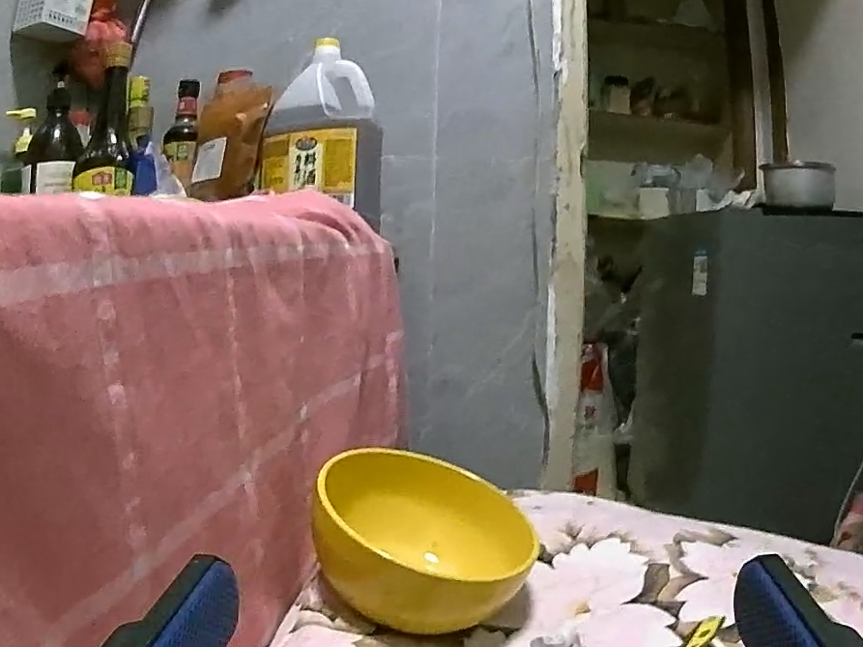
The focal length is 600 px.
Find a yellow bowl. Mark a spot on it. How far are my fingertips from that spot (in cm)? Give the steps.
Where the fingertips would meet: pixel (478, 545), depth: about 13.1 cm
Yellow bowl: pixel (424, 540), depth: about 40.4 cm
Forward = object depth - fingertip depth = 40.4 - 13.1 = 27.3 cm
Right of the fingertips: about -3.8 cm
Down from the fingertips: about 6.9 cm
Total distance = sqrt(forward^2 + right^2 + down^2) = sqrt(27.3^2 + (-3.8)^2 + 6.9^2) = 28.4 cm
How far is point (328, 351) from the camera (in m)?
0.42
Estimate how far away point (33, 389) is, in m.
0.13
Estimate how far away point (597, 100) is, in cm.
190.1
